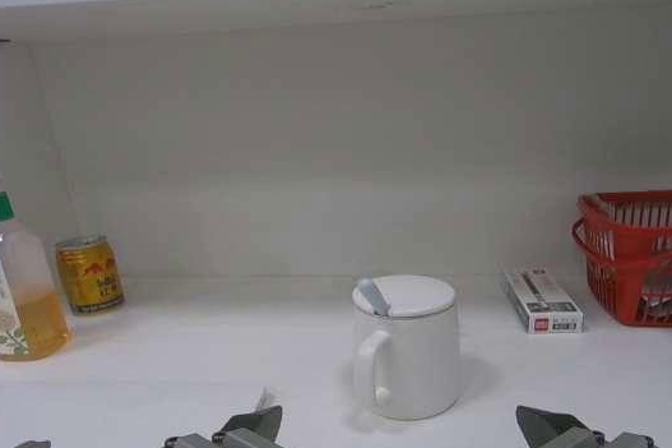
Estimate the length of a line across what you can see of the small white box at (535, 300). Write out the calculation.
True span ~ 6.5 cm
Opposite edges: (512, 302), (572, 299)
Span in pixels = sqrt((572 - 512)**2 + (302 - 299)**2) = 60 px
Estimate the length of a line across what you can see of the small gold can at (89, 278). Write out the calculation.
True span ~ 9.3 cm
Opposite edges: (80, 239), (98, 312)
Span in pixels = sqrt((98 - 80)**2 + (312 - 239)**2) = 75 px
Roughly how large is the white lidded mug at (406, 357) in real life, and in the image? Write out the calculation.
True span ~ 12.2 cm
Opposite edges: (406, 275), (406, 420)
Span in pixels = 420 - 275 = 145 px
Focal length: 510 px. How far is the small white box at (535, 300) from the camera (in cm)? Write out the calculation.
Distance = focal length * true span / span in pixels = 510 * 6.5 / 60 = 55.2 cm
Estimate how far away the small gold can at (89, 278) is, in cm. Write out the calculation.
Distance = focal length * true span / span in pixels = 510 * 9.3 / 75 = 63.2 cm
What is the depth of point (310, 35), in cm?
61.9
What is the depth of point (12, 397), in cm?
44.7
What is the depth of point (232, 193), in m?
0.71
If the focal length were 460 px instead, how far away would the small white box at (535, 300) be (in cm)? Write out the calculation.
Distance = focal length * true span / span in pixels = 460 * 6.5 / 60 = 49.8 cm
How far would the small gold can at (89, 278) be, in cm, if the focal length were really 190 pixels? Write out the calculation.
Distance = focal length * true span / span in pixels = 190 * 9.3 / 75 = 23.6 cm
